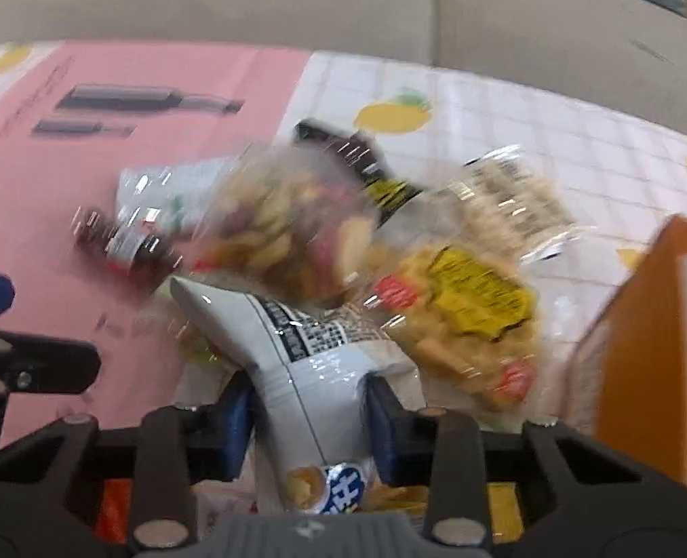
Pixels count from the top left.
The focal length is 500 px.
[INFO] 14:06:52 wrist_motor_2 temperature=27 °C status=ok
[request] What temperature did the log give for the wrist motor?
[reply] The log gave a temperature of 27 °C.
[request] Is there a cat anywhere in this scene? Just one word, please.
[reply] No
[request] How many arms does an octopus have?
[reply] An octopus has eight arms.
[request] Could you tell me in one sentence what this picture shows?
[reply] A dark robotic gripper holds a white packet above a pile of packaged snacks and small bottles on a table with a pink and white patterned cover.
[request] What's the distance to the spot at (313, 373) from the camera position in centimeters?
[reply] 12.3
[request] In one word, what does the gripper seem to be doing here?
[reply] Grasping
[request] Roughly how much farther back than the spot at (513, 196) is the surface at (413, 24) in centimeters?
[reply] 25.1
